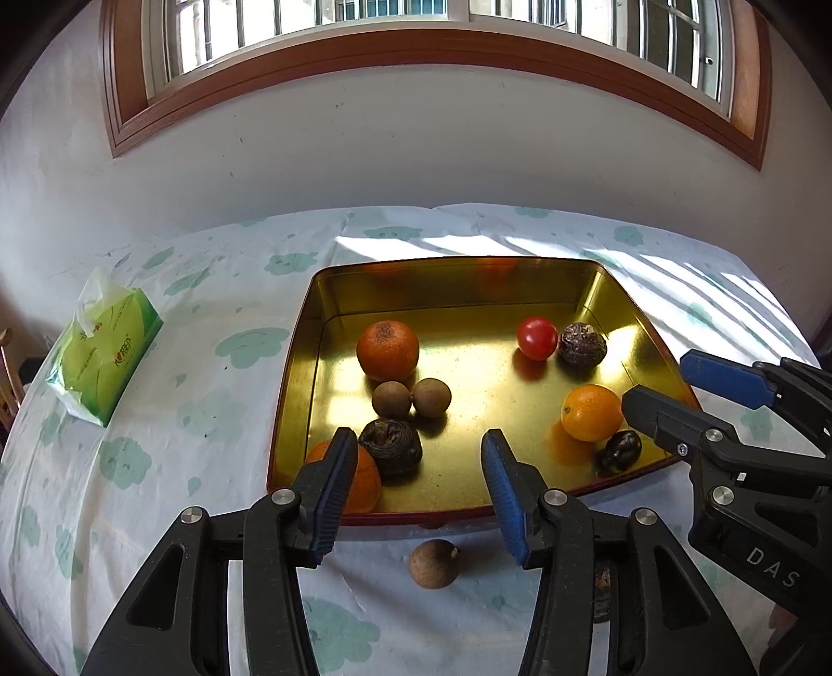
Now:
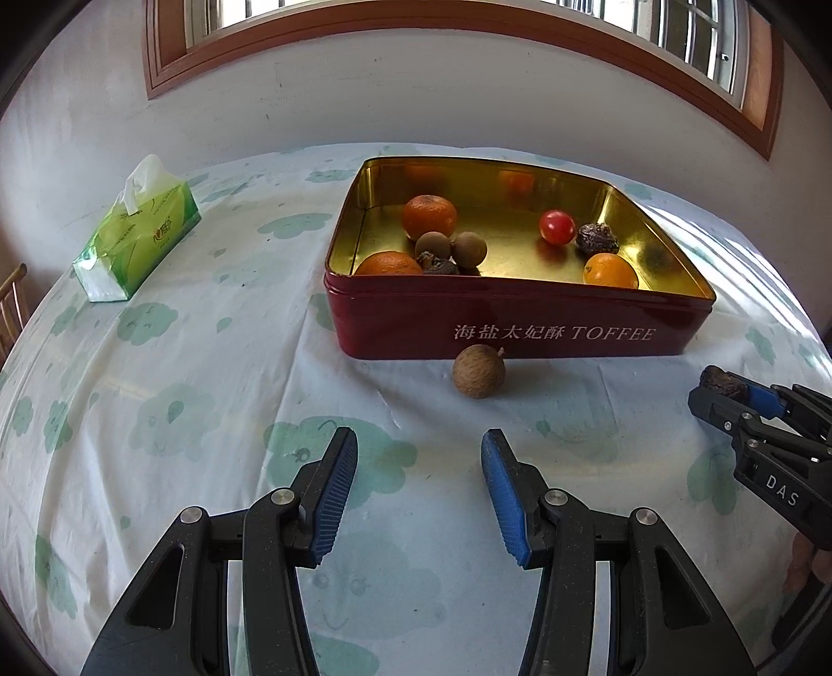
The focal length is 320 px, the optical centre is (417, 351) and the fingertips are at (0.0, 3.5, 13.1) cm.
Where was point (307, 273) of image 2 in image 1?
[263, 430]
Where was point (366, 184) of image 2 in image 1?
[319, 297]
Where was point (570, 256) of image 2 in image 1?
[551, 367]
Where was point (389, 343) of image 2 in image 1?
[350, 527]
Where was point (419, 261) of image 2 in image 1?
[373, 436]
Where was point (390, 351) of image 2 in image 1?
[351, 533]
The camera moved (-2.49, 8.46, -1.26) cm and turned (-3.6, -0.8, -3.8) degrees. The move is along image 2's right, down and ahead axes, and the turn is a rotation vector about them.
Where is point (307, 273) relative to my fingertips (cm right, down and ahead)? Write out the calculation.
In image 1: (263, 430)
Lens distortion: too large to triangulate
Estimated depth ≈ 20.8 cm
Right of the camera ≈ -7.7 cm
Down from the camera ≈ -5.4 cm
From the fingertips = (right, down, depth) - fingertips = (-7.7, -5.4, 20.8) - (0.0, 3.5, 13.1) = (-7.7, -8.9, 7.7) cm
Would closing now pinch that exact spot? no
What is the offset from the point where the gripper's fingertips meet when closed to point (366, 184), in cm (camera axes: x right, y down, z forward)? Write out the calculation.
In image 1: (319, 297)
Lens distortion: too large to triangulate
Estimated depth ≈ 23.8 cm
Right of the camera ≈ -4.3 cm
Down from the camera ≈ -13.9 cm
From the fingertips = (right, down, depth) - fingertips = (-4.3, -13.9, 23.8) - (0.0, 3.5, 13.1) = (-4.3, -17.4, 10.7) cm
Would closing now pinch that exact spot? no
